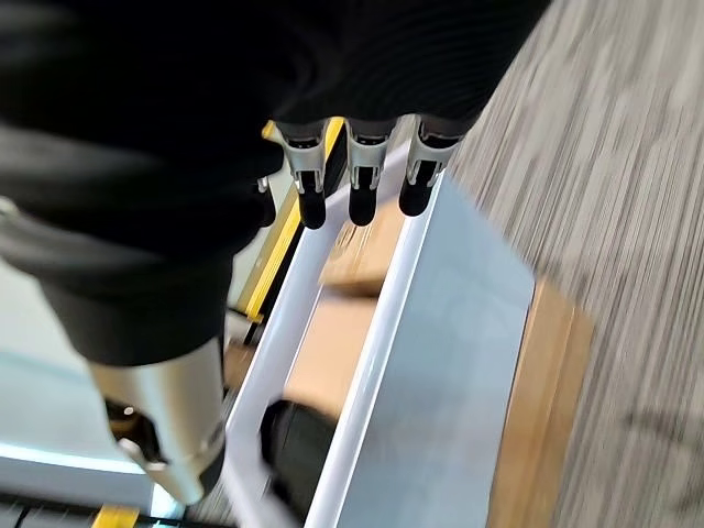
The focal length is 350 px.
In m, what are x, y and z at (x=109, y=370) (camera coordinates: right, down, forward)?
(-0.040, 0.016, 0.062)

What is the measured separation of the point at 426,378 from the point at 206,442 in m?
0.272

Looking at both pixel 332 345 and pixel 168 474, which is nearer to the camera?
pixel 168 474

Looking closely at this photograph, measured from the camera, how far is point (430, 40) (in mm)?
64

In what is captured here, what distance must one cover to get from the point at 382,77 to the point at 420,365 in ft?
0.922

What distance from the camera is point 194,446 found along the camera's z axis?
77mm

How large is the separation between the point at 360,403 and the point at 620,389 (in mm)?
388

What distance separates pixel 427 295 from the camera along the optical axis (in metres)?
0.323

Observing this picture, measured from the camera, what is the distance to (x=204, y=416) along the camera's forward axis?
76 millimetres

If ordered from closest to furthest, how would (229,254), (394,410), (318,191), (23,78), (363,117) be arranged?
1. (23,78)
2. (229,254)
3. (363,117)
4. (318,191)
5. (394,410)

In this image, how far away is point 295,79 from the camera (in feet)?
0.187

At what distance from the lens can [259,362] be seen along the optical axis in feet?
1.841

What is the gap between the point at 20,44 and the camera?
39 millimetres

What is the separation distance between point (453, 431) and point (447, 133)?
1.042ft

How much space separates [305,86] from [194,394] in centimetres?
6.2

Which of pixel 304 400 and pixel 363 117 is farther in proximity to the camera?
pixel 304 400

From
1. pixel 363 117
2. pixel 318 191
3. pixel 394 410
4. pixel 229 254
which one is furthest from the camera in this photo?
pixel 394 410

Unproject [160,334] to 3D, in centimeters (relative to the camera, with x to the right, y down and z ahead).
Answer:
(-3.1, 0.9, 6.1)

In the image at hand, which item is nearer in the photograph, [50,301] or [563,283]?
[50,301]

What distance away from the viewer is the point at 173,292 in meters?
0.058

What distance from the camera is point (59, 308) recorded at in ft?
0.183

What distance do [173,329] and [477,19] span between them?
0.077 meters

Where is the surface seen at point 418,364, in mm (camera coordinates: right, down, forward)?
(75, 76, 314)
